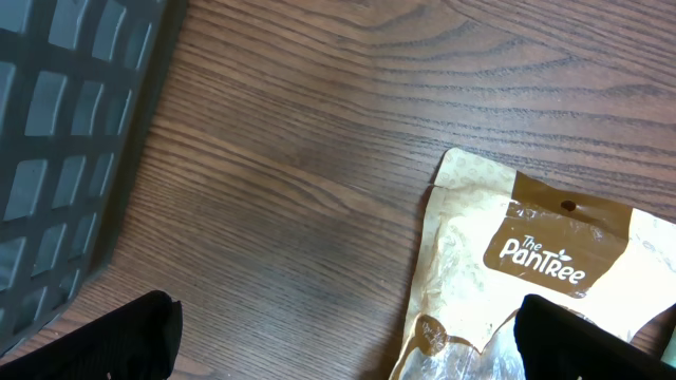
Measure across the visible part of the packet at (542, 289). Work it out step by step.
True size ≈ 14.7 cm
Endpoints: (418, 262), (656, 314)
Apparent size = √((656 - 418)² + (314 - 262)²) = 244 px
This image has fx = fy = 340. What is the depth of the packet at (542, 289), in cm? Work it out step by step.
Distance = focal length × true size / apparent size = 340 × 14.7 / 244 = 20.5 cm
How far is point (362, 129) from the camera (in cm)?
22.5
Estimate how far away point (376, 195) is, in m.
0.230
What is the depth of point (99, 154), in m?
0.181
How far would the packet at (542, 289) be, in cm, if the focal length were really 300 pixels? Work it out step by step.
Distance = focal length × true size / apparent size = 300 × 14.7 / 244 = 18.1 cm
